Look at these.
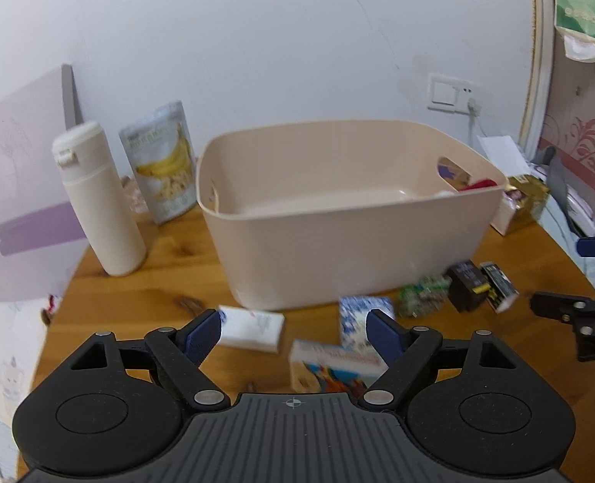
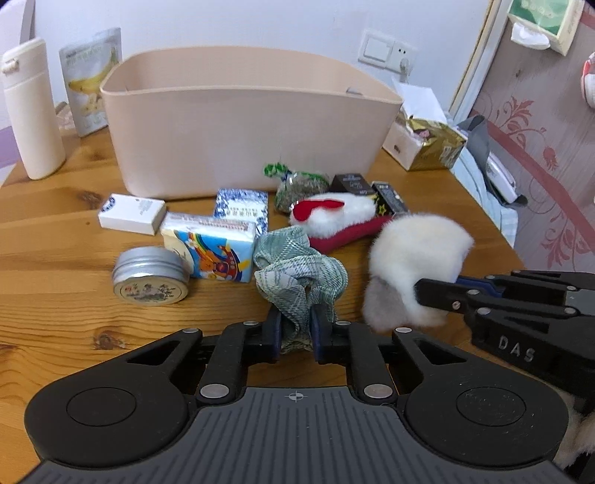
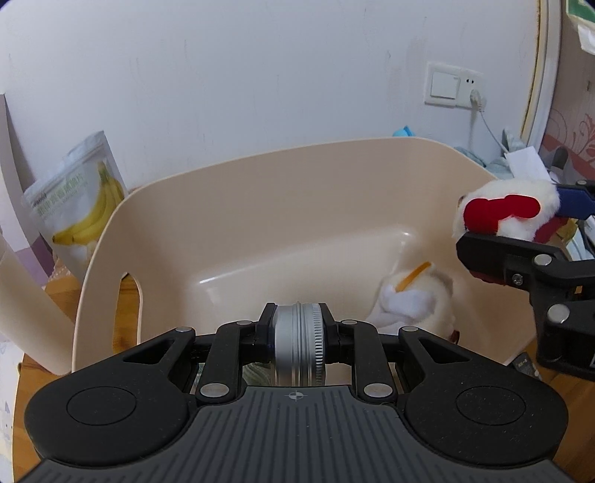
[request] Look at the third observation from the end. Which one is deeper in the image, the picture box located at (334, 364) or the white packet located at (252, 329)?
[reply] white packet
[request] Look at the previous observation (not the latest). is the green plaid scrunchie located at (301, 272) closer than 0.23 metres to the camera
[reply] yes
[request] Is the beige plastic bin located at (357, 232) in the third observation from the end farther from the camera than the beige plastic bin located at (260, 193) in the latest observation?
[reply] no
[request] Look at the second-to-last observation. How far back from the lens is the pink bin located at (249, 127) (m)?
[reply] 0.204
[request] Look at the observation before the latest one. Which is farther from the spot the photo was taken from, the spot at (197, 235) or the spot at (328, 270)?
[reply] spot at (197, 235)
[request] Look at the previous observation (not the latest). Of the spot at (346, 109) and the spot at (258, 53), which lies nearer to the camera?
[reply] spot at (346, 109)
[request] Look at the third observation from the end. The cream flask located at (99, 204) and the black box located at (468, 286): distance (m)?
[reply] 0.380
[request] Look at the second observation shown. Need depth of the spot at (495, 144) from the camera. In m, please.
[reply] 0.635
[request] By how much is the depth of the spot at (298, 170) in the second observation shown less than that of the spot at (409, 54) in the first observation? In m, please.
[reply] 0.237
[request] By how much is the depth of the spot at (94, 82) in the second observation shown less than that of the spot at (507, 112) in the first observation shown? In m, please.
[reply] 0.334
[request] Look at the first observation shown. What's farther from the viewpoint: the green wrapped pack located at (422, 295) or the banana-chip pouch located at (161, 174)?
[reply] banana-chip pouch
